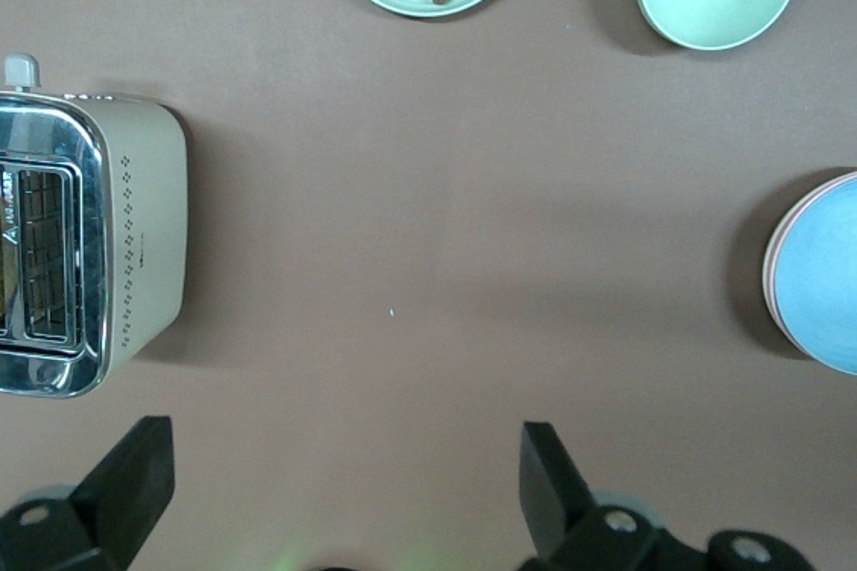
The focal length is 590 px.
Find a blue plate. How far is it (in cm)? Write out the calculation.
Location: (834, 278)
Opposite edges: (813, 190), (813, 359)
Apparent size = 359 - 190 = 169 px
Physical size ≈ 16.7 cm
Distance from the camera = focal length * physical size / apparent size = 590 * 16.7 / 169 = 58.3 cm
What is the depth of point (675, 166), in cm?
59.0
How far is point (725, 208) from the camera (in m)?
0.59
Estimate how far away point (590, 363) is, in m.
0.64
